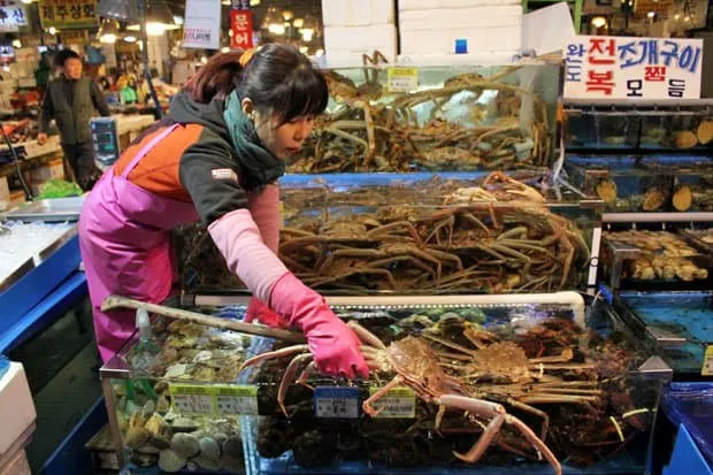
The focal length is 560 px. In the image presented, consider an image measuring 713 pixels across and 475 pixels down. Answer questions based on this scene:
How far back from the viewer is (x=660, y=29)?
5516 millimetres

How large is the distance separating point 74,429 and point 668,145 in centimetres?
319

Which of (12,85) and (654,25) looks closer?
(654,25)

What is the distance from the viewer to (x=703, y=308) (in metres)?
2.41

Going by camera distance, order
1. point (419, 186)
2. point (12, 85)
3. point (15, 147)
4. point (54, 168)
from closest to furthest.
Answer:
1. point (419, 186)
2. point (15, 147)
3. point (54, 168)
4. point (12, 85)

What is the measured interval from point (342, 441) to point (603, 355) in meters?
0.74

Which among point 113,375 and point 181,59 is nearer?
point 113,375

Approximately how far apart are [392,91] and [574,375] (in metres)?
1.71

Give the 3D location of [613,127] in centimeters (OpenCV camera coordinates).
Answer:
(141, -60, 304)

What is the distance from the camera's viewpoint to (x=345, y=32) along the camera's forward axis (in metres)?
2.87

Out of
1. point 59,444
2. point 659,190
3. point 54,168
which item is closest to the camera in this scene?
point 59,444

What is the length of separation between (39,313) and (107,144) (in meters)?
1.21

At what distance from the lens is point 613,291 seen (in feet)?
7.48

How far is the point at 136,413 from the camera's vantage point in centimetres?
149

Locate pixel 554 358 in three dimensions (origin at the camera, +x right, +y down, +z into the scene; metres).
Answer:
(0.54, 0.33, 1.50)

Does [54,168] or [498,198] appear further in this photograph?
[54,168]

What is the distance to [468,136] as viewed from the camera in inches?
106

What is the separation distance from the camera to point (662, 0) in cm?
487

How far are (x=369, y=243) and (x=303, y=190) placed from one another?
47 centimetres

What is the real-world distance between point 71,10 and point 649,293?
305 inches

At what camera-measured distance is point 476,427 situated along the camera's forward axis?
138cm

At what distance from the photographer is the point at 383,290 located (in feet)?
6.48

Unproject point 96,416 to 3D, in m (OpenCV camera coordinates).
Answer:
(-1.00, 0.69, 2.13)
